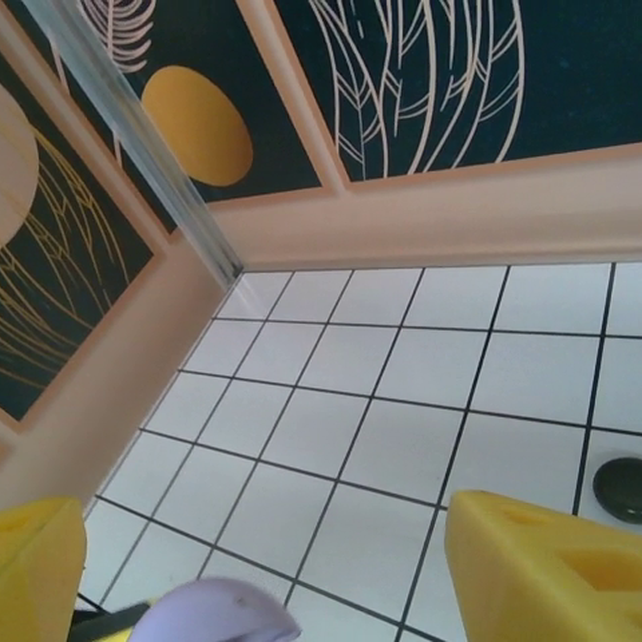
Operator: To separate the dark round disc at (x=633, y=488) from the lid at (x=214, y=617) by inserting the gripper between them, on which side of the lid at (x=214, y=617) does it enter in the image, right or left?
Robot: Right
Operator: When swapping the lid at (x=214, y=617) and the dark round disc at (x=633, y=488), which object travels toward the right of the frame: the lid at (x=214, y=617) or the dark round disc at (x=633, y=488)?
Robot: The lid
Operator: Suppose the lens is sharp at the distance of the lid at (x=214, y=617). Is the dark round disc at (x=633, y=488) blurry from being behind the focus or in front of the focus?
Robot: Behind the focus
